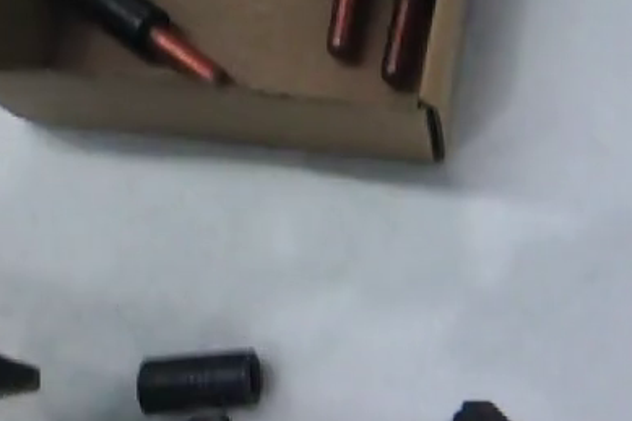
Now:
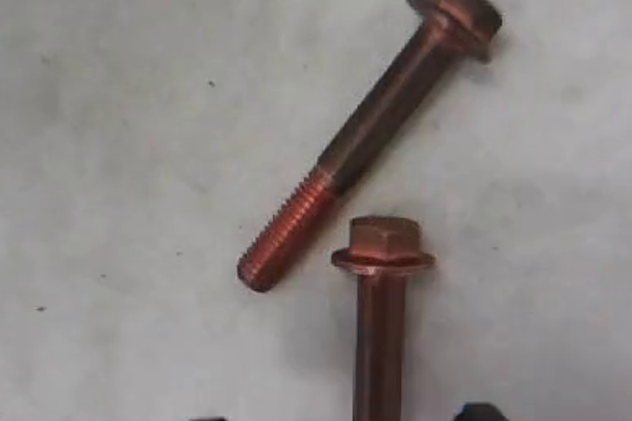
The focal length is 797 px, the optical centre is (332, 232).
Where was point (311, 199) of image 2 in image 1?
out of view
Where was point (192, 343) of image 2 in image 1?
out of view
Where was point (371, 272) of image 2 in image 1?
out of view
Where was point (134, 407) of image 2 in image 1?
out of view
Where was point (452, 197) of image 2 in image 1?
out of view
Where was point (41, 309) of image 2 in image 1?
out of view
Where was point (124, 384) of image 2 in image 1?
out of view
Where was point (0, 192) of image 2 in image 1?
out of view
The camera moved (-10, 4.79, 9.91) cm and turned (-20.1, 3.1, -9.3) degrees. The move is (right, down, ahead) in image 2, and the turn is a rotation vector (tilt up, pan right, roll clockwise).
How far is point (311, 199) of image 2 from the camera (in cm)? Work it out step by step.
Match in image 1: out of view, so can't triangulate
Estimated depth ≈ 16.3 cm
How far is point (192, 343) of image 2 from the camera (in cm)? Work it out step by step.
Match in image 1: out of view, so can't triangulate
Estimated depth ≈ 17.6 cm
